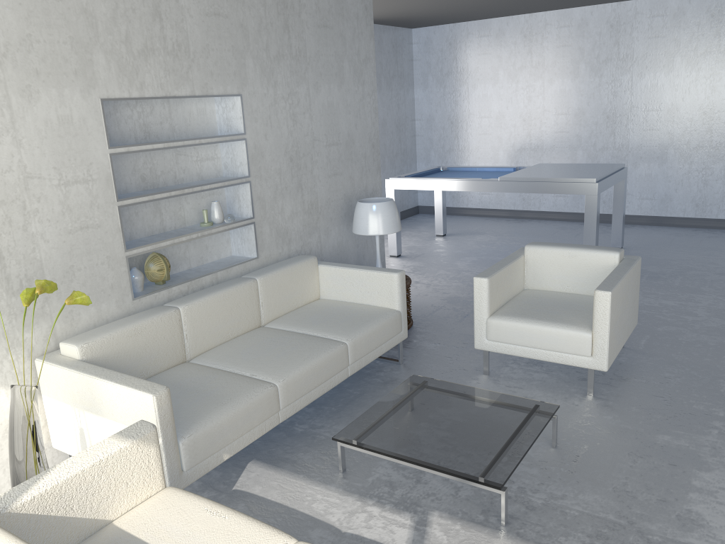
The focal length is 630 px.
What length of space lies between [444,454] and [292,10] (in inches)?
113

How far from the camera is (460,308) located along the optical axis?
16.0 feet

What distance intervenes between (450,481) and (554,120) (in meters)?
6.03

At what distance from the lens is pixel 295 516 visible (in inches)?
99.2

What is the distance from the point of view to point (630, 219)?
7.48 metres

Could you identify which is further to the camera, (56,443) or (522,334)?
(522,334)

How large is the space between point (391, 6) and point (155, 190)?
156 inches

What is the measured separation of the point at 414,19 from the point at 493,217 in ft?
8.88

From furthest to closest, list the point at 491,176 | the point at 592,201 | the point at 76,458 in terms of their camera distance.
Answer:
the point at 491,176
the point at 592,201
the point at 76,458

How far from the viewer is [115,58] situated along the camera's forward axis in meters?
2.96

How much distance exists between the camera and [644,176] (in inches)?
287

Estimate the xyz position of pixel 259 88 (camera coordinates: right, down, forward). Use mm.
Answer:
(-621, -1107, 3783)

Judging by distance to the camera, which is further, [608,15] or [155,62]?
[608,15]

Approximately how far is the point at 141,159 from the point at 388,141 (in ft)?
16.8

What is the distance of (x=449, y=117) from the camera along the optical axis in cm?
842

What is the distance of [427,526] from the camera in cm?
241

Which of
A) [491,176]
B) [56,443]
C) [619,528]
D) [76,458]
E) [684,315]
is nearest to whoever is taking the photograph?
[76,458]

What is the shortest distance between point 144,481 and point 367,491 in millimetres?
977

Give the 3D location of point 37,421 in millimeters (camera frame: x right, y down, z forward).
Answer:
(-1200, 551, 2321)

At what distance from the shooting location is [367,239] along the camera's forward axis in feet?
16.2

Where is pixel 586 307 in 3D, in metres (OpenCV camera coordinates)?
(1.28, 0.20, 3.59)

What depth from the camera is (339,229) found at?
182 inches
